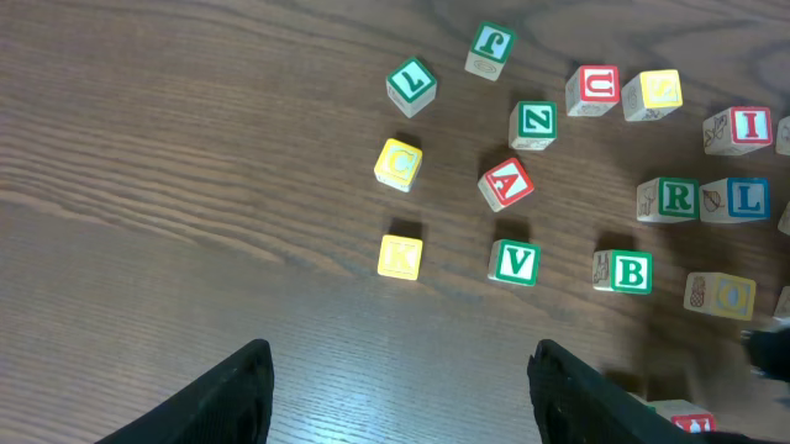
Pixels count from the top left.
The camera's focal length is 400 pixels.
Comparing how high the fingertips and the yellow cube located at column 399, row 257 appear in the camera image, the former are lower.
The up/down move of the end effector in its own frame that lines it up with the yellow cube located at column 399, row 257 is 3 inches down.
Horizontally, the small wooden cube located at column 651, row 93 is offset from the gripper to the right.
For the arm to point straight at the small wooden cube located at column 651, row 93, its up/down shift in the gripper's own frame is 1 inch up.
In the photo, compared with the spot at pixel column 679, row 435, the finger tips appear higher.
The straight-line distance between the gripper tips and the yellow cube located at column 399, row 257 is 8 inches.
